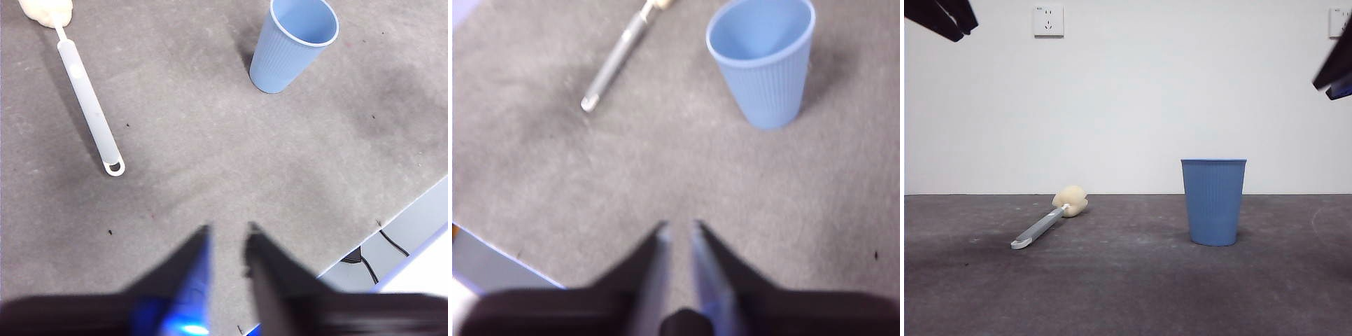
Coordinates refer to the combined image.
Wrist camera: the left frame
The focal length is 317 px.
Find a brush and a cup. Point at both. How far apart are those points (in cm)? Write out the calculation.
Brush: pixel (86, 95), depth ≈ 34.1 cm
Cup: pixel (293, 45), depth ≈ 34.1 cm
Difference in the image plane ≈ 22.7 cm
Depth difference = 34.1 − 34.1 = 0.0 cm
Distance = √(difference in the image plane² + depth difference²) = √(22.7² + 0.0²) = 22.7 cm
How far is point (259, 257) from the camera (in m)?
0.100
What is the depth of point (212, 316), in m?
0.309
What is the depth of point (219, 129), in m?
0.392
